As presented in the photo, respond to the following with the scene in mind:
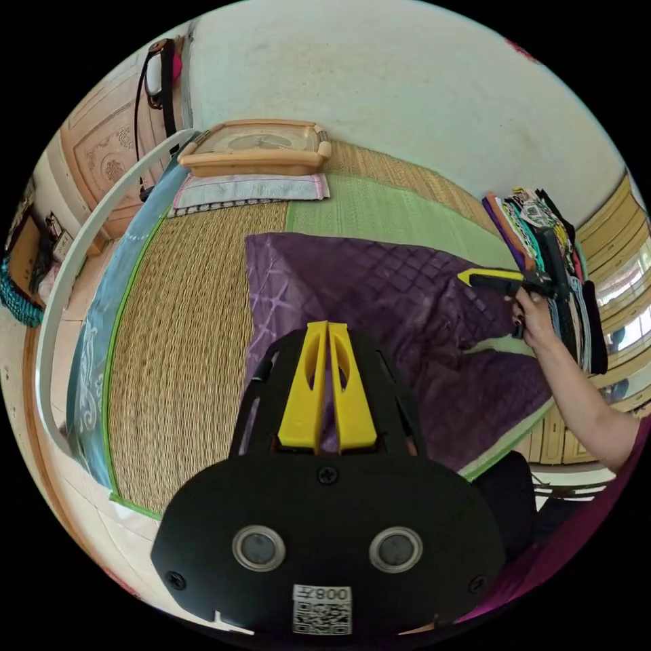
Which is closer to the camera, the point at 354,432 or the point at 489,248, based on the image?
the point at 354,432

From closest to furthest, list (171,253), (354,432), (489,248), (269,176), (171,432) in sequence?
(354,432), (171,432), (171,253), (269,176), (489,248)

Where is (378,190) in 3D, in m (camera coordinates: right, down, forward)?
(0.136, -0.387, 0.432)

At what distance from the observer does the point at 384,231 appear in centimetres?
37.8

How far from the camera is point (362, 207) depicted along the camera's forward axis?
0.388m

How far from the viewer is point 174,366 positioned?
204 millimetres

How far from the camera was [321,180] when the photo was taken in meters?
0.366

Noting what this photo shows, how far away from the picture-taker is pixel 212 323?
0.238m

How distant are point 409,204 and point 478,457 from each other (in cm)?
62.6

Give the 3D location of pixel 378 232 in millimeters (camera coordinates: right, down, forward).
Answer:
(104, -209, 370)

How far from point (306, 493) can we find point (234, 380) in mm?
215

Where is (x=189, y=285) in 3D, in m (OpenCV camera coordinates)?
(-0.217, -0.071, 0.245)

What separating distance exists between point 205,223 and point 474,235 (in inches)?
31.08

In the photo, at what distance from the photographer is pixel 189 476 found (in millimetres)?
160

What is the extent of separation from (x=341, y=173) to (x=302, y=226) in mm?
264

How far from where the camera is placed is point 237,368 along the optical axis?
0.228 m

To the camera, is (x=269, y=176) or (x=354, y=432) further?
(x=269, y=176)

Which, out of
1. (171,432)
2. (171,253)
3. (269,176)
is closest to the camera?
(171,432)

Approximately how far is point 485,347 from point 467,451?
0.731 feet

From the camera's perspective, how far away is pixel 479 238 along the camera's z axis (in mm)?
514

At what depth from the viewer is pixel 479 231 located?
53.5 cm

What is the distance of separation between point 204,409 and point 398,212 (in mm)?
570

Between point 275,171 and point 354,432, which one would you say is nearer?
point 354,432
